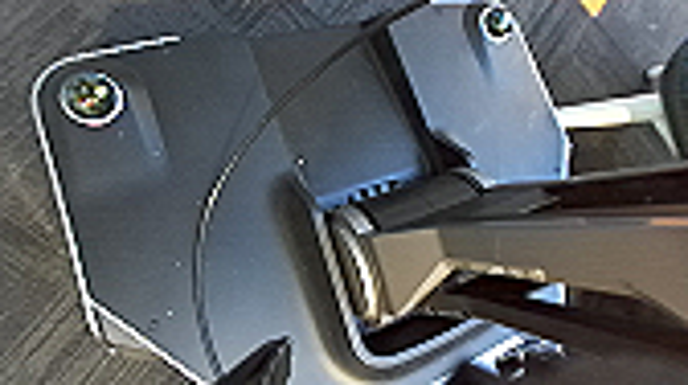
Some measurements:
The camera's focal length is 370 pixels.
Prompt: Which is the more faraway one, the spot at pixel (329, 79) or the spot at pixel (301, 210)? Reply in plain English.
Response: The spot at pixel (329, 79) is further away.

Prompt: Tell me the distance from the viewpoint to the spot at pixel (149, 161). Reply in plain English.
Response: Depth: 379mm.

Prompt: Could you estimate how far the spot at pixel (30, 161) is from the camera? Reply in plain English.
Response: Its depth is about 589mm.

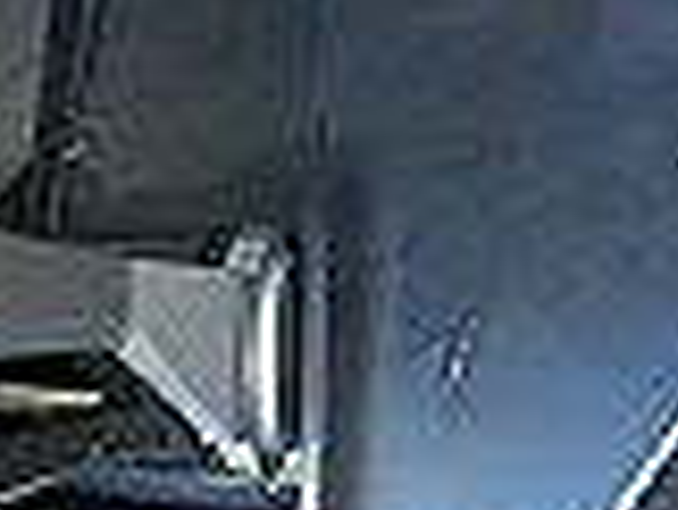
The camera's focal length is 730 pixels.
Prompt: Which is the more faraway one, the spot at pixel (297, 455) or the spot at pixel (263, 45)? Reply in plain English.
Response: The spot at pixel (263, 45) is further away.

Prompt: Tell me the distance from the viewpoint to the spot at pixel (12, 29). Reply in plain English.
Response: Depth: 479mm.

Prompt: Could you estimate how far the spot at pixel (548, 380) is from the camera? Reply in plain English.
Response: Its depth is about 383mm.

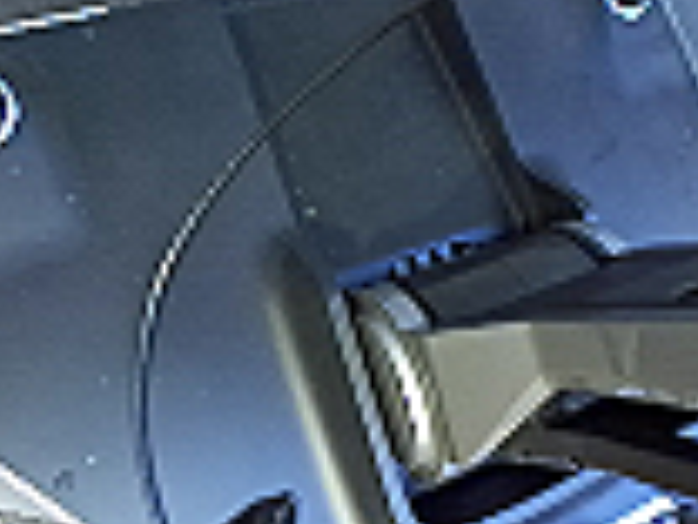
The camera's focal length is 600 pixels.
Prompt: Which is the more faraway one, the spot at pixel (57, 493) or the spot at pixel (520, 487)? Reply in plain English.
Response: The spot at pixel (520, 487) is further away.

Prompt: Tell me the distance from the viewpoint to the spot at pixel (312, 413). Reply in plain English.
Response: Depth: 383mm.

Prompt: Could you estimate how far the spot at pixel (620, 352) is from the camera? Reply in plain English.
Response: Its depth is about 216mm.

